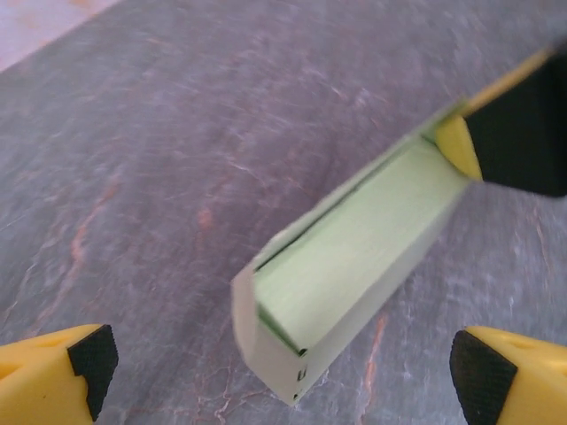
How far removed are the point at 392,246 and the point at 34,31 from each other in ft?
1.659

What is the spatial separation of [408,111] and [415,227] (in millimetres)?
224

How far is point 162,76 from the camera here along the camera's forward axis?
398 mm

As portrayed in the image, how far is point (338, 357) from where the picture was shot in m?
0.248

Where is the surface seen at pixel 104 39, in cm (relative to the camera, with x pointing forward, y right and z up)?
(43.8, -22.1, 22.1)

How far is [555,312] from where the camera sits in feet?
0.833

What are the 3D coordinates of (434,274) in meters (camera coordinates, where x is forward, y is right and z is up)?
(0.272, 0.122, -0.048)

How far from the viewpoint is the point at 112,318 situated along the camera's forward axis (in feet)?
0.887

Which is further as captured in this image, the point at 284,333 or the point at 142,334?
the point at 142,334

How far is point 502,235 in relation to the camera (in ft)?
0.932

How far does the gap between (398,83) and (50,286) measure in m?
0.385

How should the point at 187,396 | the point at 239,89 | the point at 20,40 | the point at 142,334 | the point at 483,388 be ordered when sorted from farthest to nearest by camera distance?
the point at 20,40 > the point at 239,89 > the point at 142,334 > the point at 187,396 > the point at 483,388

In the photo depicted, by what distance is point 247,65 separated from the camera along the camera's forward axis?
0.399 meters

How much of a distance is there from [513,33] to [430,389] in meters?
0.405

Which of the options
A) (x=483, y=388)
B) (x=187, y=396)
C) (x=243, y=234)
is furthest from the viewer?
(x=243, y=234)

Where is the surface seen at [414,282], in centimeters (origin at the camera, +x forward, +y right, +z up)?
(27.1, 10.5, -5.4)

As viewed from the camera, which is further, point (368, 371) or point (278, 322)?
point (368, 371)

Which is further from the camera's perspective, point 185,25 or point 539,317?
point 185,25

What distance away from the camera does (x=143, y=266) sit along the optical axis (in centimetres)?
28.9

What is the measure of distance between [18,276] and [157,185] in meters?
0.137

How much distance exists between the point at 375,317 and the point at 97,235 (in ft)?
0.798

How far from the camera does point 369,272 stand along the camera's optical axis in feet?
0.503

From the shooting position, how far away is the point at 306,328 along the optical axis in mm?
137
